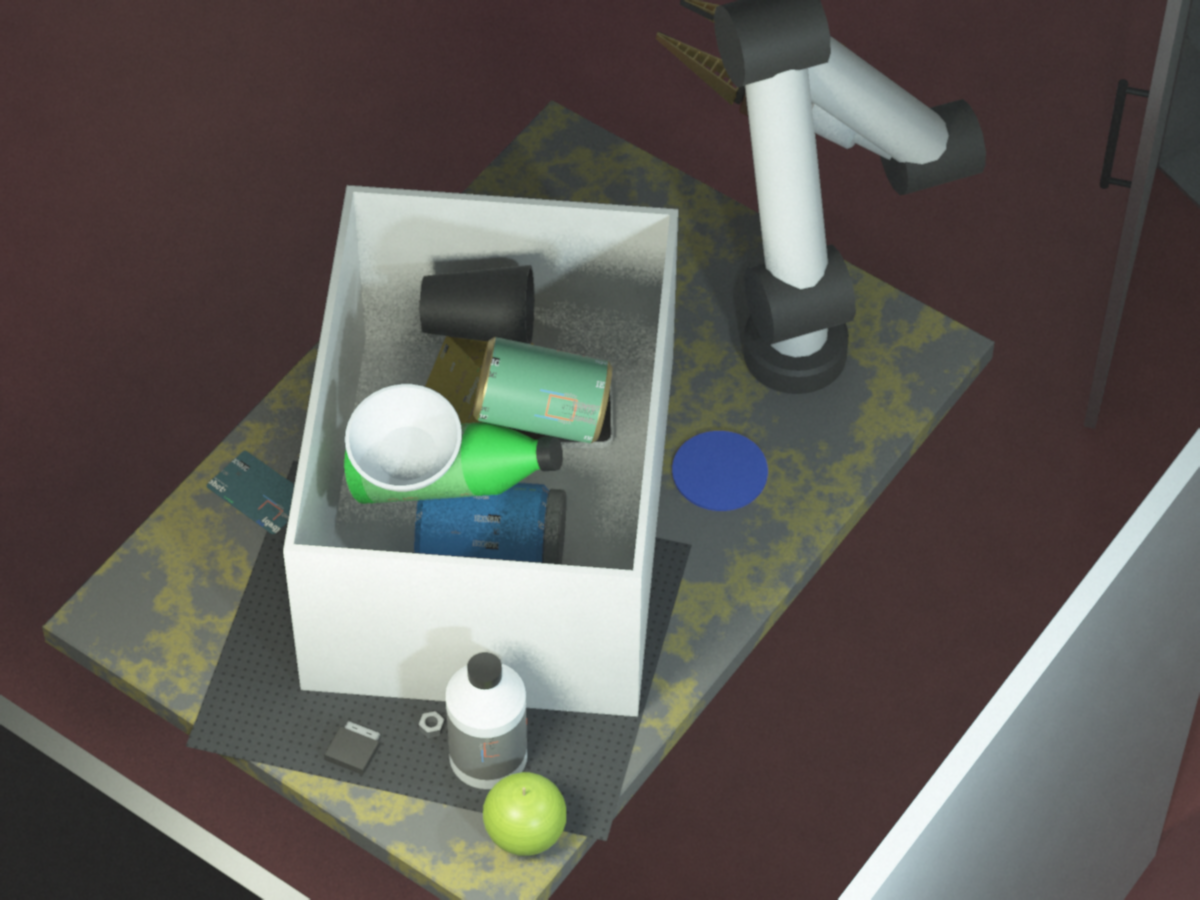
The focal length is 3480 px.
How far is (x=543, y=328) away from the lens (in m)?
3.28

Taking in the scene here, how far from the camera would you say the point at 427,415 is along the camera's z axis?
10.014 feet

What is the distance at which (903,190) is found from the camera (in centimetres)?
335.6

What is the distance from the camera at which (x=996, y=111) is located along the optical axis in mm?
4452

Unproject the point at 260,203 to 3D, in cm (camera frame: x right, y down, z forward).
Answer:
(-42.5, -30.8, 435.8)

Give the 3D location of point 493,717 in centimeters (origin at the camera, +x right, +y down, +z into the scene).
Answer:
(-9.0, 22.7, 295.1)

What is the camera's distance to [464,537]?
10.176 ft

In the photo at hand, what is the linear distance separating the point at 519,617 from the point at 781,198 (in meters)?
0.47

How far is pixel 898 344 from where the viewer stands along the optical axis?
3.32 metres

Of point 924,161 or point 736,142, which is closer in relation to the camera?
point 924,161

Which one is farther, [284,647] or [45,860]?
[284,647]

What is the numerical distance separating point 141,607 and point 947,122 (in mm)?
896

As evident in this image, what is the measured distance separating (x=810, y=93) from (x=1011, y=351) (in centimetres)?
117.0

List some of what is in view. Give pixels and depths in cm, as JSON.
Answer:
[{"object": "bottle", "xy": [486, 721], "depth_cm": 295.2}, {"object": "can", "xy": [543, 390], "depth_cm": 300.4}]

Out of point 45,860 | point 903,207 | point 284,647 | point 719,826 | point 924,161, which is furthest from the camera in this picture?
point 903,207

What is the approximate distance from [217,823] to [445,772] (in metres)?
0.85

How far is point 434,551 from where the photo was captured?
311.0cm

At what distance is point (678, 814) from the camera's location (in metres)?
3.85
